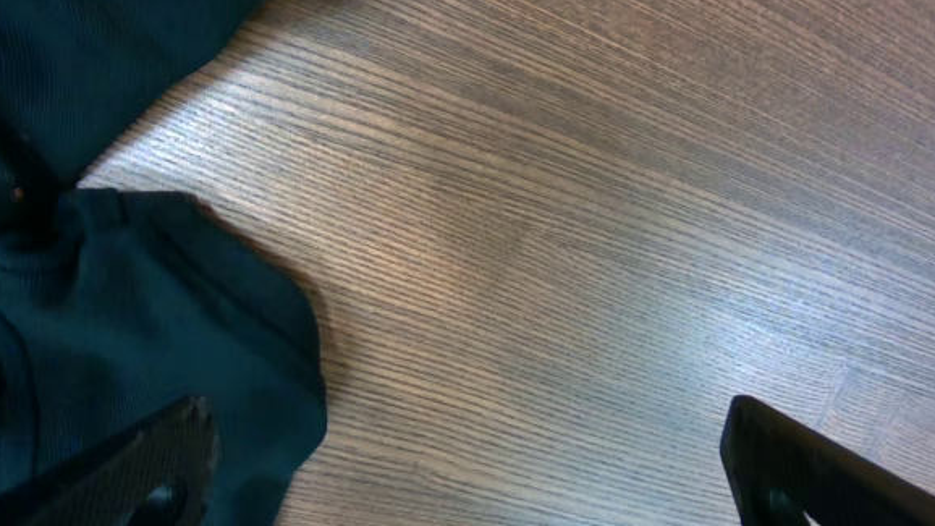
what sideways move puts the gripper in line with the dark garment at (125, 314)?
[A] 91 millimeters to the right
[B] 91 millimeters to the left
B
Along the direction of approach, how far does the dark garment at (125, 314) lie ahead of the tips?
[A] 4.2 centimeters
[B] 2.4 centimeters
A
